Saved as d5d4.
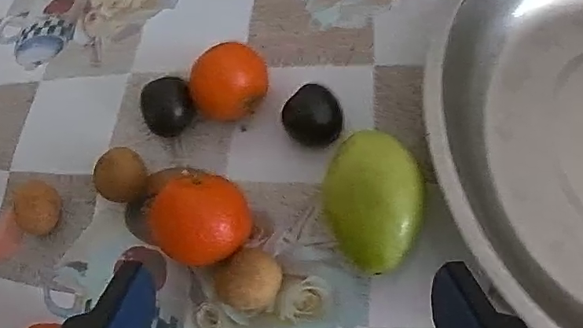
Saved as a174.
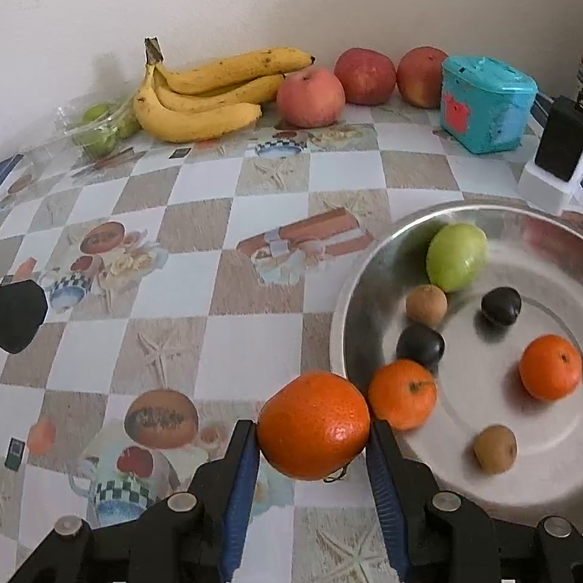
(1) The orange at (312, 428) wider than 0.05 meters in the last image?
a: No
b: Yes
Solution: a
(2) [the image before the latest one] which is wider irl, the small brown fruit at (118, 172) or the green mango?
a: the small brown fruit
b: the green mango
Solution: b
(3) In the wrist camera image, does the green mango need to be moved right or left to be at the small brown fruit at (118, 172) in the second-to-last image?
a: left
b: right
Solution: a
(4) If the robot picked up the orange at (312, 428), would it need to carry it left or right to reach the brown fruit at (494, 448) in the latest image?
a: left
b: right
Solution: b
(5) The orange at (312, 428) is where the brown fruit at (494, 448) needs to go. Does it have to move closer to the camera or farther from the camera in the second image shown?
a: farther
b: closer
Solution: b
